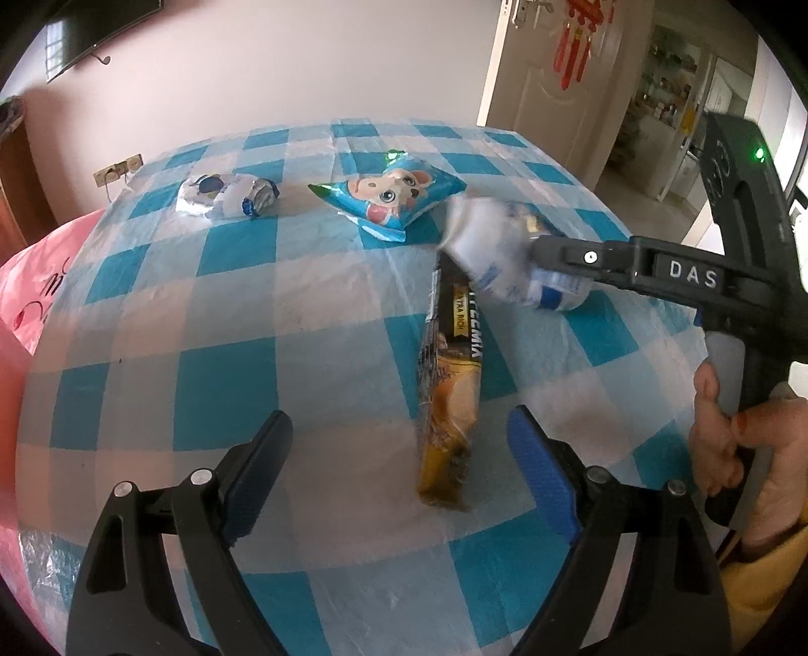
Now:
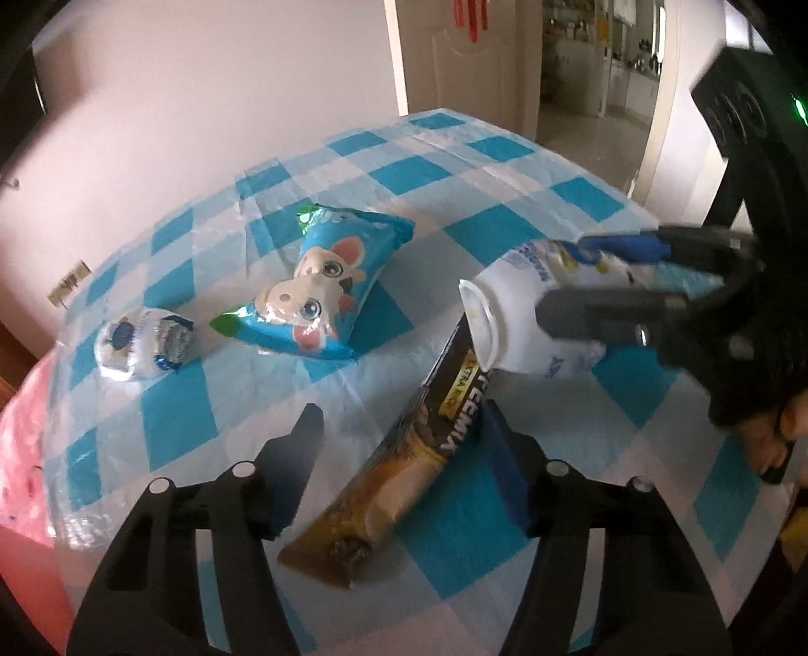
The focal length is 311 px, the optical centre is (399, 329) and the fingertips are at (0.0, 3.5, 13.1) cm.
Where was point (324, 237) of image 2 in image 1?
[406, 166]
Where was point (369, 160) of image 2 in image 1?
[444, 145]
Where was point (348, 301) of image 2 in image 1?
[412, 202]
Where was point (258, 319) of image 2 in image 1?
[345, 194]
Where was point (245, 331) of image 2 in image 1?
[331, 199]
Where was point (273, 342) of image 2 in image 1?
[350, 210]
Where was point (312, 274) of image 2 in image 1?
[395, 178]
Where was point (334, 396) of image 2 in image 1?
[377, 260]
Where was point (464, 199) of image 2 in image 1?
[506, 191]
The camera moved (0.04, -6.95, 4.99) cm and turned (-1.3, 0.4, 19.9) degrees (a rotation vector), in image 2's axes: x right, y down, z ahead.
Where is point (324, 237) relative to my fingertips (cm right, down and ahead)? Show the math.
In image 1: (406, 166)
Lens distortion: too large to triangulate
Depth ≈ 14.5 cm
Right of the camera ≈ -3.7 cm
Down from the camera ≈ -4.5 cm
From the fingertips = (right, down, depth) - fingertips = (-3.7, -4.5, 14.5) - (0.0, 3.5, 13.1) = (-3.7, -8.0, 1.4) cm
Between the fingers? no
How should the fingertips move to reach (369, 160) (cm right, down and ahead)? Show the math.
In image 1: (444, 145)
Lens distortion: too large to triangulate
Depth ≈ 27.1 cm
Right of the camera ≈ -2.9 cm
Down from the camera ≈ -16.6 cm
From the fingertips = (right, down, depth) - fingertips = (-2.9, -16.6, 27.1) - (0.0, 3.5, 13.1) = (-2.9, -20.1, 14.0) cm
Between the fingers? no
